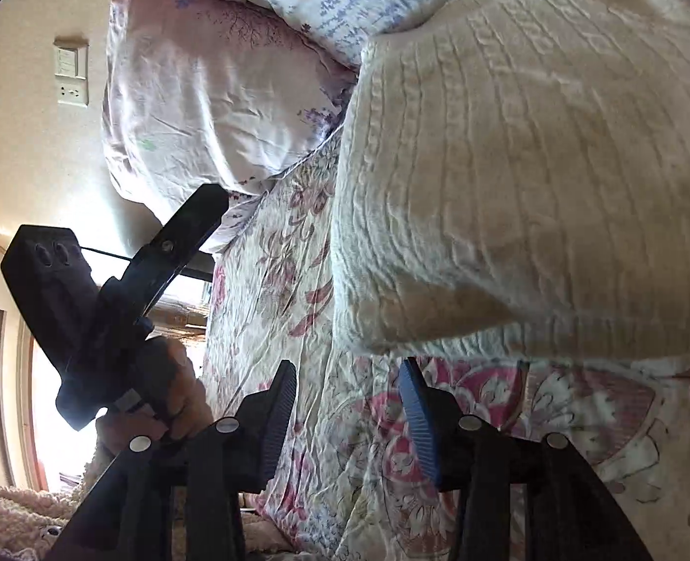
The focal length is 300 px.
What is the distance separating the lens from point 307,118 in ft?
0.918

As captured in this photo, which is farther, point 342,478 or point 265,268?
point 265,268

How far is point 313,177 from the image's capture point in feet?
1.053

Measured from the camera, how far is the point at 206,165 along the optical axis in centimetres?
34.4

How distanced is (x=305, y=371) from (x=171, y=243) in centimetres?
16.2

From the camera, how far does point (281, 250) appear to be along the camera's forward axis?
35.0 cm

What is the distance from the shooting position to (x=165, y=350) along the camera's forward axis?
16.3 cm

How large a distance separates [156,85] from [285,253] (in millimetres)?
255

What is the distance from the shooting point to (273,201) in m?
0.404

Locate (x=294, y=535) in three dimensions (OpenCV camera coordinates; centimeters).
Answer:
(-4.9, 24.4, 21.0)

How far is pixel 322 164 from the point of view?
30.9cm

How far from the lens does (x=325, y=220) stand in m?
0.276

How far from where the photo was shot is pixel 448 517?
10.9cm

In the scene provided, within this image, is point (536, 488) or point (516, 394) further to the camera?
point (516, 394)

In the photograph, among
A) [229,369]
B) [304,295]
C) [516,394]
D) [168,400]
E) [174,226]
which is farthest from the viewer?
[229,369]

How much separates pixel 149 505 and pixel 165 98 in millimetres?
360

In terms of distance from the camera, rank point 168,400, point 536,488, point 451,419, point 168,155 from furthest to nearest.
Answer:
point 168,155
point 168,400
point 451,419
point 536,488

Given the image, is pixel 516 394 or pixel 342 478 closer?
pixel 516 394

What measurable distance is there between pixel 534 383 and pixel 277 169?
35.8cm

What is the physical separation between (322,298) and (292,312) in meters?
0.052

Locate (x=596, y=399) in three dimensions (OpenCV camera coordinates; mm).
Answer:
(92, 42, 75)

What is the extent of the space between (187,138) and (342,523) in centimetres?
41.8

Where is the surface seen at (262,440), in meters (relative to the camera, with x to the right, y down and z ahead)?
(-0.023, 0.043, 0.072)
